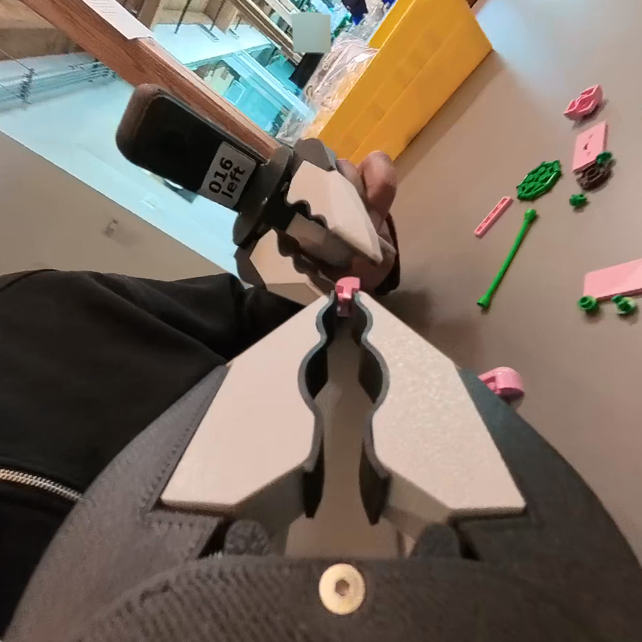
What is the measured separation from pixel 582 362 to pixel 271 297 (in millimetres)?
324

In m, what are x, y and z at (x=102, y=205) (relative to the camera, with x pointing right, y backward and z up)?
(-2.087, -3.824, 1.107)

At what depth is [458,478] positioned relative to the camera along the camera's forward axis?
2.60 inches

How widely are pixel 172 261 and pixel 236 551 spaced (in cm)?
440.2

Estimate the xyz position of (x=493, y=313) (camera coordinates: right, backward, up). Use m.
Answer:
(0.102, -0.214, 0.004)

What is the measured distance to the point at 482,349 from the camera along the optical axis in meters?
0.207

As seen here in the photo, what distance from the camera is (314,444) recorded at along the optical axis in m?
0.074

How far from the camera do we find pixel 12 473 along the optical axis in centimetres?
23.6

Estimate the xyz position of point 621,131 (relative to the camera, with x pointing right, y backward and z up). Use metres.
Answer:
(0.171, -0.204, 0.106)

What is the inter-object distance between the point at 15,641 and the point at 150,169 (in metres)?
0.235

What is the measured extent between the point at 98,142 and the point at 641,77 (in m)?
5.040

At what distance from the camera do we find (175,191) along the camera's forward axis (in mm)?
4491

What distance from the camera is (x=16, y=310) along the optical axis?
332mm

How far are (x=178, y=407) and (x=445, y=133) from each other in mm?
443

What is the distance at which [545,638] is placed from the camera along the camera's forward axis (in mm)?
43

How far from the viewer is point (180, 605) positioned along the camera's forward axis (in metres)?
0.049

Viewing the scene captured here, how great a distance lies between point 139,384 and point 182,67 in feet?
6.480

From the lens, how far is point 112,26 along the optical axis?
160.6 centimetres
